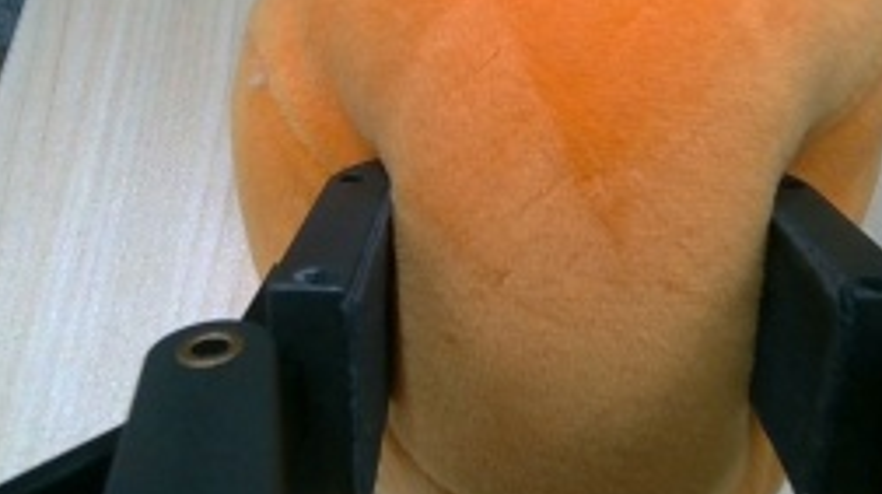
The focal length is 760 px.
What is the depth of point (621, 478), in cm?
8.1
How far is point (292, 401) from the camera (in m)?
0.07
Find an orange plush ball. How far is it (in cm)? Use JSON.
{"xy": [582, 19], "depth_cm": 8.1}
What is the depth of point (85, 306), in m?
0.16
